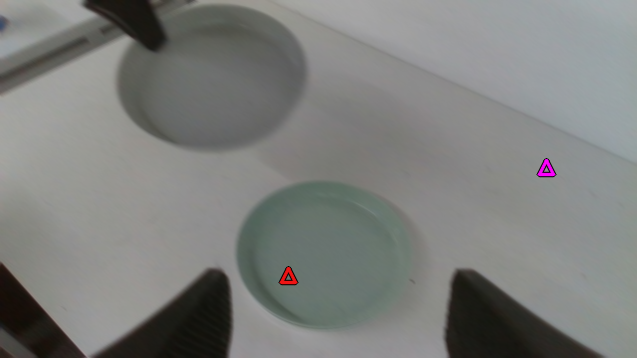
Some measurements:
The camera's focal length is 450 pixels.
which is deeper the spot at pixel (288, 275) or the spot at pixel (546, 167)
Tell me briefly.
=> The spot at pixel (546, 167) is more distant.
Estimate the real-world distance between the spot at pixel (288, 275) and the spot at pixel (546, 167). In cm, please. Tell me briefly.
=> Close to 36.4 centimeters.
